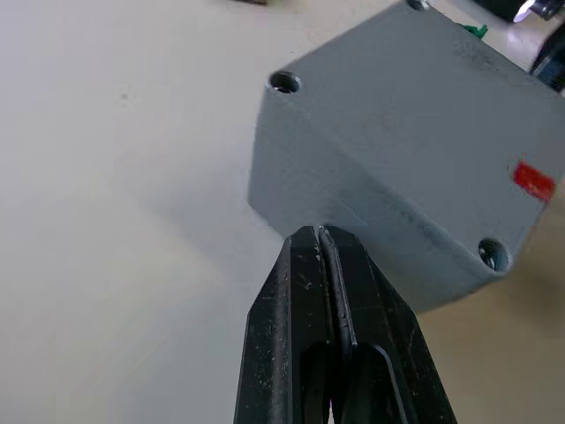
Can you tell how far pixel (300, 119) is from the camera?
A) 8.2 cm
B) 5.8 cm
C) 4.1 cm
A)
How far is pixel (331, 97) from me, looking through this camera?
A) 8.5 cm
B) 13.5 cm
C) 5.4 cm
A)
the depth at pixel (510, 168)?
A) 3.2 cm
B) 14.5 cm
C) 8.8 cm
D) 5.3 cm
C)
